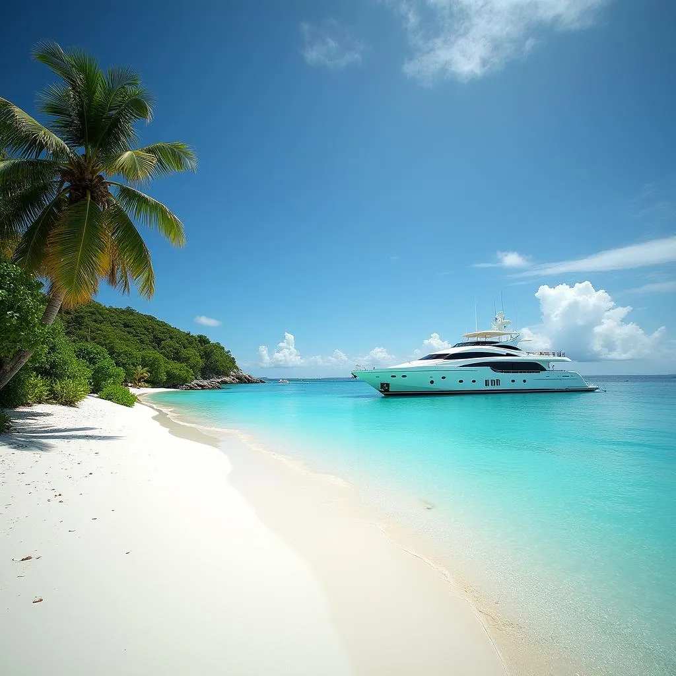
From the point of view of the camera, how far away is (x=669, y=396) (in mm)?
38562

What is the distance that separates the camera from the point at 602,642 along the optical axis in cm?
300

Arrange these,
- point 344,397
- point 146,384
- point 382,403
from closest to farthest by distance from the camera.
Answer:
point 382,403
point 344,397
point 146,384

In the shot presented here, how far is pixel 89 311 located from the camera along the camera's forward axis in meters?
65.1

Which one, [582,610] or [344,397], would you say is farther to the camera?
[344,397]

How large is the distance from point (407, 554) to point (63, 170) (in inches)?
472

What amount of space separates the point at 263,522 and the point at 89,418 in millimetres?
10005

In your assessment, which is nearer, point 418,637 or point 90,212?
point 418,637

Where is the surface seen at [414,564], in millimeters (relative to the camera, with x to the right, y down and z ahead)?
(874, 2577, 4078)

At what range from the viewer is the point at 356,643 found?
2.68m

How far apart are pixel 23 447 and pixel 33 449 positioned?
0.21 m

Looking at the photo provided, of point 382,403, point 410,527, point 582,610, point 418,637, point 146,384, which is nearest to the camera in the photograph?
point 418,637

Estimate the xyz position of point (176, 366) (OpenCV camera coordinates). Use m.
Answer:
(-27.91, 4.97, 62.06)

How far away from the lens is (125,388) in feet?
71.2

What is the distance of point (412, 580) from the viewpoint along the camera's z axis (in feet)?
12.3

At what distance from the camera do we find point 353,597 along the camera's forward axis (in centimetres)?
331

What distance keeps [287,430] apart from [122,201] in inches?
402

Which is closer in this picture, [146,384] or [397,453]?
[397,453]

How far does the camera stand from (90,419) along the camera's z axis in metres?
11.7

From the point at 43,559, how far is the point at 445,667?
11.7ft

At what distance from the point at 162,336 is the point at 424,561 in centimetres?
7803

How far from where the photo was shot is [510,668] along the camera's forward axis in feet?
8.61

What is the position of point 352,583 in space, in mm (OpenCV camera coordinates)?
(140, 2429, 3545)
